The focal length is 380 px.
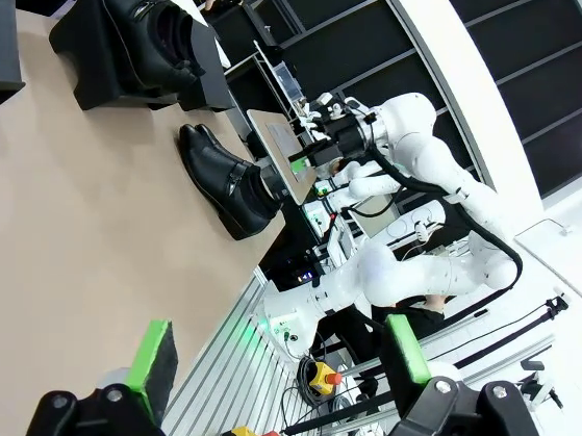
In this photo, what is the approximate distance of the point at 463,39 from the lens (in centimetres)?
365.4

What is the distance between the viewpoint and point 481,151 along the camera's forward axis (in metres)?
3.879

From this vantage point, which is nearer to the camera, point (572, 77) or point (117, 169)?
point (117, 169)

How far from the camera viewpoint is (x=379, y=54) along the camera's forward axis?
4162 mm

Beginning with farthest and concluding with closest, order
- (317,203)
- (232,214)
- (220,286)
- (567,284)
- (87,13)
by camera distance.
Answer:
(567,284) → (317,203) → (232,214) → (220,286) → (87,13)

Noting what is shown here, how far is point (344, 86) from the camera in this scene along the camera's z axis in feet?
14.321

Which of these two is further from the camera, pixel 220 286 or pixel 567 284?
pixel 567 284

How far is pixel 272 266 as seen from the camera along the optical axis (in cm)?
237.9

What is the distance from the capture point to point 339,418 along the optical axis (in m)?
0.733

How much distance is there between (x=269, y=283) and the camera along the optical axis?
1181 mm

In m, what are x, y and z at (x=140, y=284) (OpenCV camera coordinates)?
(-0.193, 0.085, 0.451)

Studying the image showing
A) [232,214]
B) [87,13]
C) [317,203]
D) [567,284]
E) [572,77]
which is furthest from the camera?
[572,77]

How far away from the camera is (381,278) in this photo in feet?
2.992

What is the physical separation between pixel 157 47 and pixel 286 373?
2.857ft

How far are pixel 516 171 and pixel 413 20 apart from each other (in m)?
2.094

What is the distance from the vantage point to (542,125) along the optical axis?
11.914 feet

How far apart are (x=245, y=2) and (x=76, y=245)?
4746 millimetres

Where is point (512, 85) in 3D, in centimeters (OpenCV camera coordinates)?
(254.4, -151.4, 362.5)

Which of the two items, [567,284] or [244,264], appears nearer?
[244,264]

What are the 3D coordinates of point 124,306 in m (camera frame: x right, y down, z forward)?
(-0.196, 0.104, 0.408)

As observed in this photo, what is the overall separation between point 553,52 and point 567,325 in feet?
10.311

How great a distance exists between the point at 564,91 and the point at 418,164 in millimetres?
4270

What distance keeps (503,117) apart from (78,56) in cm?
435.7
